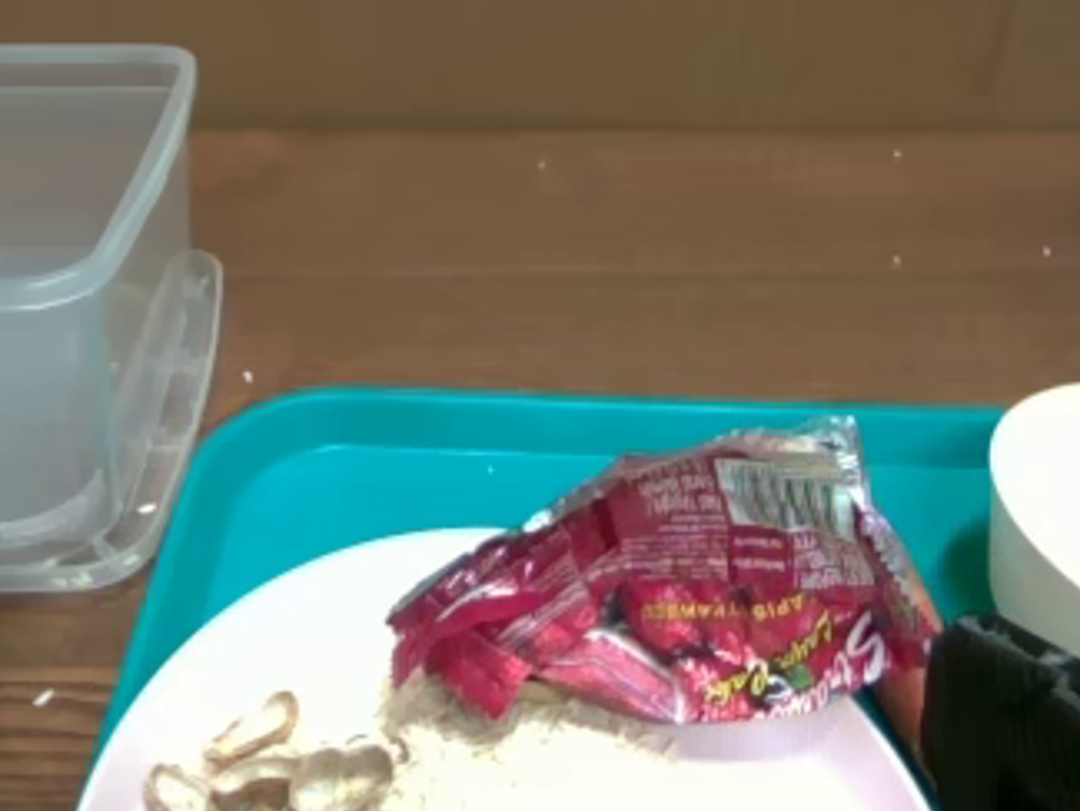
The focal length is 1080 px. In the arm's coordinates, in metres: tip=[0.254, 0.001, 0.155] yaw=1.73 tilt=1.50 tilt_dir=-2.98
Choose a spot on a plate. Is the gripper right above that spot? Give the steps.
Plate: at (297, 636)
Spot straight below the gripper: below the picture
Gap right in the picture ≈ -0.029 m
Gap up in the picture ≈ 0.133 m
Picture right, in the arm's axes = (cos(yaw), sin(yaw)) = (cos(1.73), sin(1.73)) = (-0.159, 0.987)
Picture up, in the arm's axes = (-sin(yaw), cos(yaw)) = (-0.987, -0.159)
Move = gap right · picture right + gap up · picture up = -0.029 · (-0.159, 0.987) + 0.133 · (-0.987, -0.159) = (-0.127, -0.050) m
Target = tip + move = (0.254, 0.001) + (-0.127, -0.050) = (0.127, -0.049) m
Distance to move = √((-0.127)² + (-0.050)²) = 0.136 m
Lined up (within 0.02 m)? 0.136 ≥ 0.02, so no
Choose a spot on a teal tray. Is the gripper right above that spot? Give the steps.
Teal tray: at (333, 470)
Spot straight below the gripper: below the picture
Gap right in the picture ≈ -0.026 m
Gap up in the picture ≈ 0.213 m
Picture right, in the arm's axes = (cos(yaw), sin(yaw)) = (cos(1.73), sin(1.73)) = (-0.159, 0.987)
Picture up, in the arm's axes = (-sin(yaw), cos(yaw)) = (-0.987, -0.159)
Move = gap right · picture right + gap up · picture up = -0.026 · (-0.159, 0.987) + 0.213 · (-0.987, -0.159) = (-0.206, -0.060) m
Target = tip + move = (0.254, 0.001) + (-0.206, -0.060) = (0.048, -0.059) m
Distance to move = √((-0.206)² + (-0.060)²) = 0.215 m
Lined up (within 0.02 m)? 0.215 ≥ 0.02, so no
